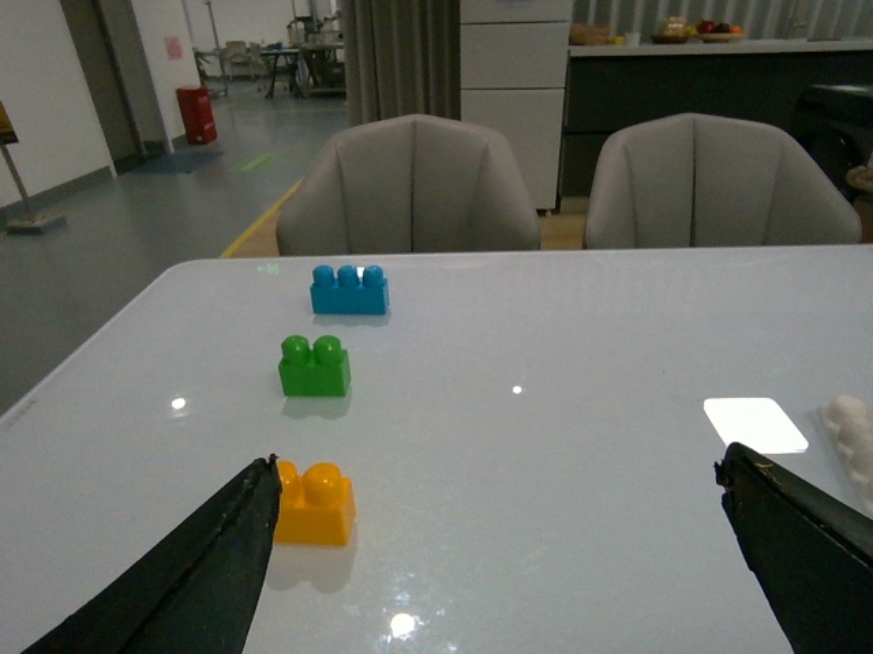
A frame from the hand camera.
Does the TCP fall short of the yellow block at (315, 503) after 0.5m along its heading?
no

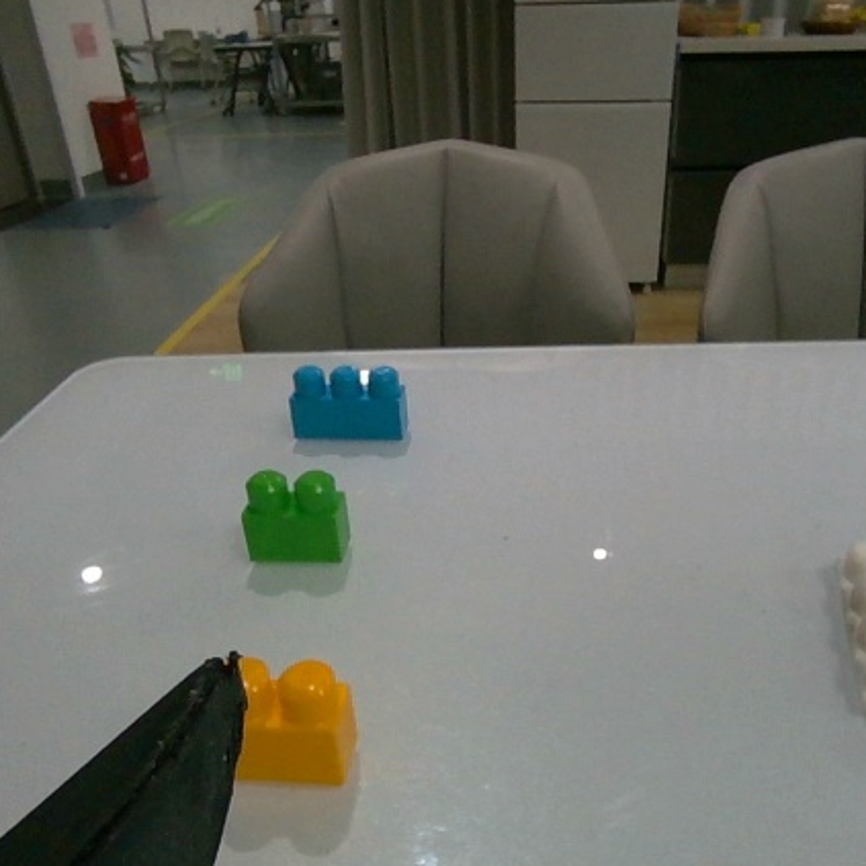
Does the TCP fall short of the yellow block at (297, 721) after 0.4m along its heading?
no

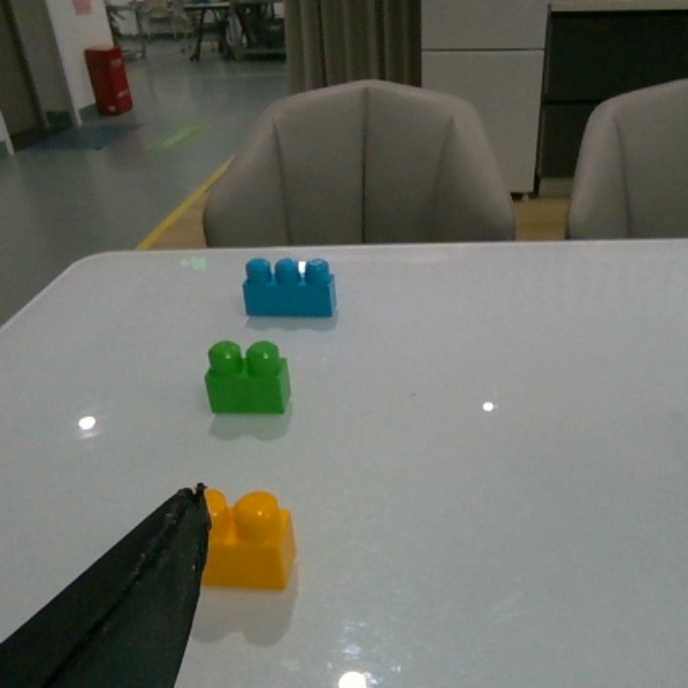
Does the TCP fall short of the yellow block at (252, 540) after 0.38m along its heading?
no

